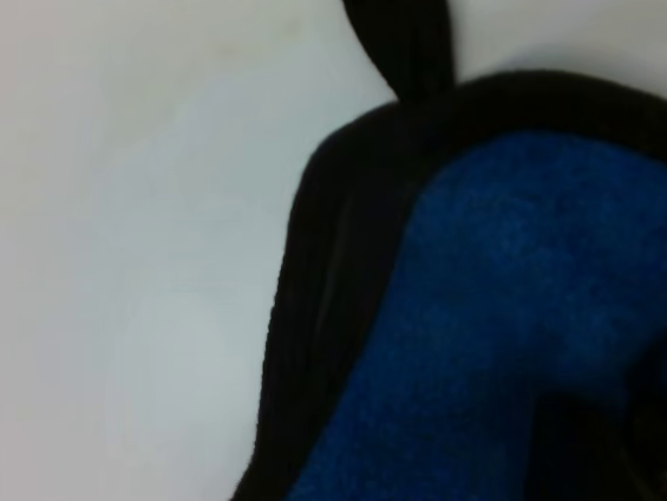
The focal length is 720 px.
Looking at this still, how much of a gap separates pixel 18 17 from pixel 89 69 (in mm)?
18

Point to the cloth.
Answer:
(509, 298)

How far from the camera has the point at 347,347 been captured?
13.3 cm

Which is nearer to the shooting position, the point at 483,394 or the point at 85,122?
the point at 483,394

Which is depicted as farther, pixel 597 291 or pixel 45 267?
pixel 45 267

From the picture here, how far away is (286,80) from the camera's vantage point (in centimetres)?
13.5

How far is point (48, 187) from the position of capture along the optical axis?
5.90 inches

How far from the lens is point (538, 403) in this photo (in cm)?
12.6

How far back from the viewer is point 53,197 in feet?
0.49

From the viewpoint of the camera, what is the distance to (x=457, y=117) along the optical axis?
0.13m

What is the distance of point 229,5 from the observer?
13.3cm

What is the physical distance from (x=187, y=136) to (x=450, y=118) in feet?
0.17

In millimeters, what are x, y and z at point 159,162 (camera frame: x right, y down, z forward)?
(-35, -18, 143)

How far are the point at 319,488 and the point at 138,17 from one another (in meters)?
0.09

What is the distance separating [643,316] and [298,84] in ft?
0.24

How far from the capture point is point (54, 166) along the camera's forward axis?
0.486ft

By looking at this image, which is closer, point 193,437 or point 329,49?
point 329,49

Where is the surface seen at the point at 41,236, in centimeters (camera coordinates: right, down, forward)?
(-6.2, -0.3, 15.3)
